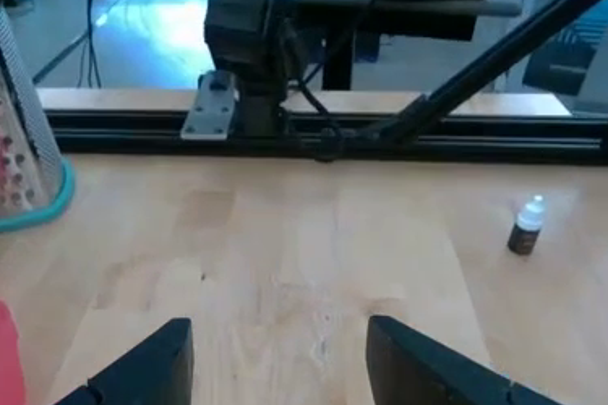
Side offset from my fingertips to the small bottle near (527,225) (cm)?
21.8 cm to the right
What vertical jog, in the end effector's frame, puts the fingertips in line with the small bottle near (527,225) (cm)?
6.8 cm down
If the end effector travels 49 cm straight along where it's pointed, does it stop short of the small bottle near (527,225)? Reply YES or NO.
NO
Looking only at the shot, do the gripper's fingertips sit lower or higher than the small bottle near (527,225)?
lower
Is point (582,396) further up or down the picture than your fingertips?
down
